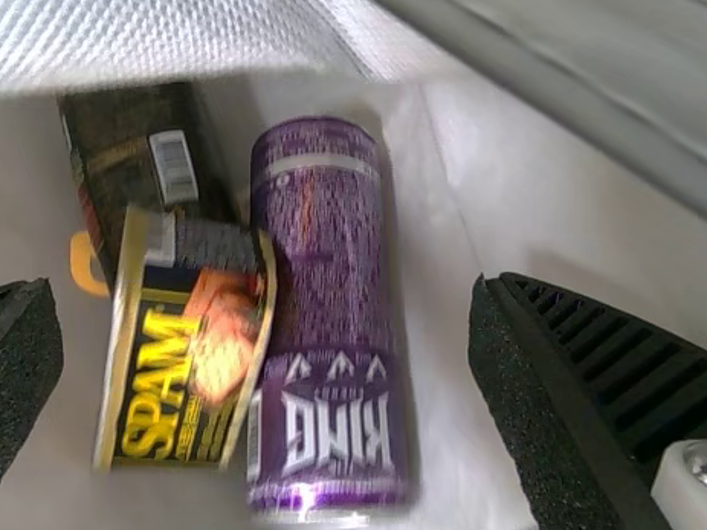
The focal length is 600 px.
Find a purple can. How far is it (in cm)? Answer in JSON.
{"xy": [326, 255], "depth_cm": 23.5}
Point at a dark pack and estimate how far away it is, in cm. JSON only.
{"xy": [142, 156], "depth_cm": 25.4}
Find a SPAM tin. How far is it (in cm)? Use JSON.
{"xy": [185, 347], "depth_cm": 20.4}
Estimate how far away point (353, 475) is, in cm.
20.2
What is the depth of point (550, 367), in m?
0.085
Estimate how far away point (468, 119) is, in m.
0.296
